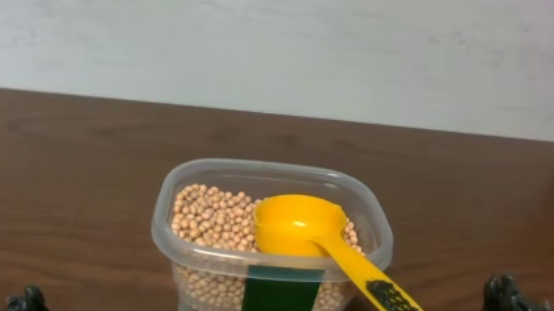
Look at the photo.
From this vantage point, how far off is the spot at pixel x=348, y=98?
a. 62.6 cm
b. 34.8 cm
a. 62.6 cm
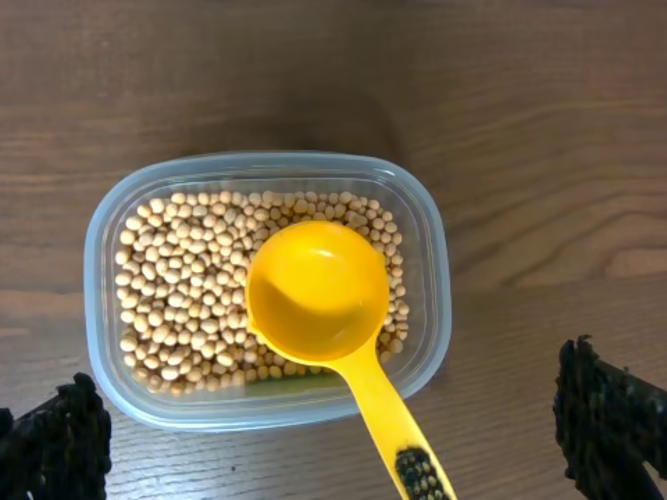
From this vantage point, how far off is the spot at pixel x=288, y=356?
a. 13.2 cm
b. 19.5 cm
b. 19.5 cm
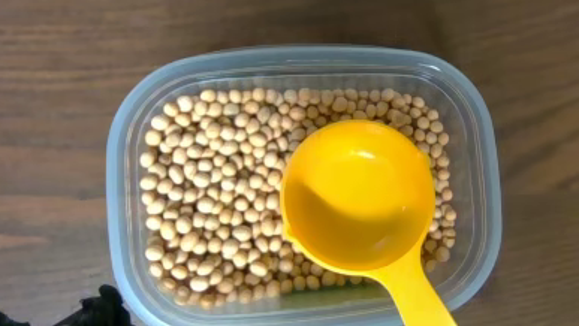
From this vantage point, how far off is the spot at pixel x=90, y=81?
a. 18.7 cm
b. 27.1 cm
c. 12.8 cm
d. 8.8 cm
b. 27.1 cm
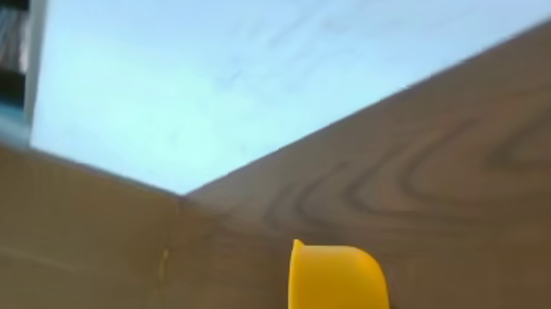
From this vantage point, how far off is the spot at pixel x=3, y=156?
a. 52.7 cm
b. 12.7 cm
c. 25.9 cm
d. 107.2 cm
d. 107.2 cm
